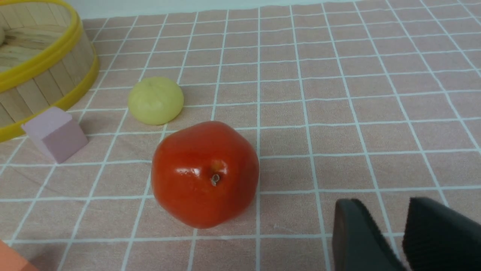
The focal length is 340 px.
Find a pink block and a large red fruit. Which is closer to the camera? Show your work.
Pink block: pixel (54, 131), depth: about 30.8 cm
Large red fruit: pixel (204, 178), depth: about 21.7 cm
Depths: 21.7 < 30.8
Closer to the camera: large red fruit
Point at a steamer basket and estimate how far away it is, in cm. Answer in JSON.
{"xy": [49, 60], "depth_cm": 35.3}
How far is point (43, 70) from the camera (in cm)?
35.0
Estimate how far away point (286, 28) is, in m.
0.48
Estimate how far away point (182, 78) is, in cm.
41.6
